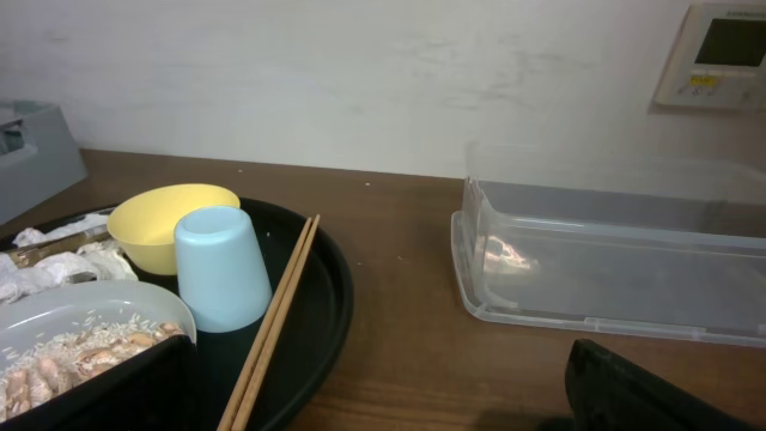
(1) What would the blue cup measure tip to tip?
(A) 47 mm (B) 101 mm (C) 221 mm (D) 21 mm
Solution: B
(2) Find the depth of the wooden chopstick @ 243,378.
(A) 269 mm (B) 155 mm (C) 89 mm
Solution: A
